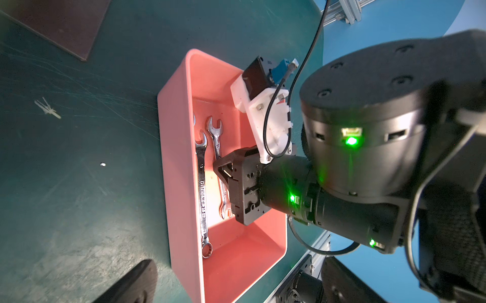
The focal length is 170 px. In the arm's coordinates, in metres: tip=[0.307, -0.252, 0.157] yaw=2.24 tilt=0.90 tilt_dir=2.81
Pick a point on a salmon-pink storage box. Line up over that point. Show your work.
Salmon-pink storage box: at (216, 279)
Going straight down, the gripper lands at: (148, 201)
Gap right in the picture ≈ 0.061 m
Gap up in the picture ≈ -0.097 m
Picture right, in the arm's axes = (cos(yaw), sin(yaw)) = (cos(2.24), sin(2.24)) = (-0.620, 0.784)
Picture up, in the arm's axes = (-sin(yaw), cos(yaw)) = (-0.784, -0.620)
Move = gap right * picture right + gap up * picture up = 0.061 * (-0.620, 0.784) + (-0.097) * (-0.784, -0.620) = (0.038, 0.108) m
Target = tip + move = (0.307, -0.252) + (0.038, 0.108) = (0.345, -0.144) m
Distance to move = sqrt(0.038^2 + 0.108^2) = 0.114 m
Lined up before the move (within 0.02 m)? 0.114 >= 0.02, so no
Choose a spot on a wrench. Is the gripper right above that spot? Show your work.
Wrench: at (206, 246)
Going straight down, the gripper lands at: (148, 201)
Gap right in the picture ≈ 0.074 m
Gap up in the picture ≈ -0.077 m
Picture right, in the arm's axes = (cos(yaw), sin(yaw)) = (cos(2.24), sin(2.24)) = (-0.620, 0.784)
Picture up, in the arm's axes = (-sin(yaw), cos(yaw)) = (-0.784, -0.620)
Move = gap right * picture right + gap up * picture up = 0.074 * (-0.620, 0.784) + (-0.077) * (-0.784, -0.620) = (0.014, 0.106) m
Target = tip + move = (0.307, -0.252) + (0.014, 0.106) = (0.321, -0.146) m
Distance to move = sqrt(0.014^2 + 0.106^2) = 0.107 m
Lined up (within 0.02 m)? 0.107 >= 0.02, so no
